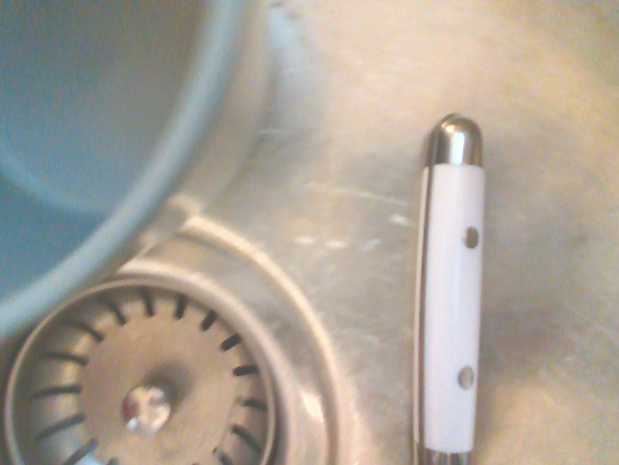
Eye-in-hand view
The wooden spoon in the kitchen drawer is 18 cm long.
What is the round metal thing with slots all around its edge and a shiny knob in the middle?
A sink drain strainer.
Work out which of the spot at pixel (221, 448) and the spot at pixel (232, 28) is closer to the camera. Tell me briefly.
Going with the spot at pixel (232, 28).
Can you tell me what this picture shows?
A close view of a metal sink with a slotted drain strainer, part of a light blue round container, and a white handle with metal rivets.
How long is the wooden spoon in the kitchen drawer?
The wooden spoon is 18 cm long.
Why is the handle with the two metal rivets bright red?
It's white, not red.
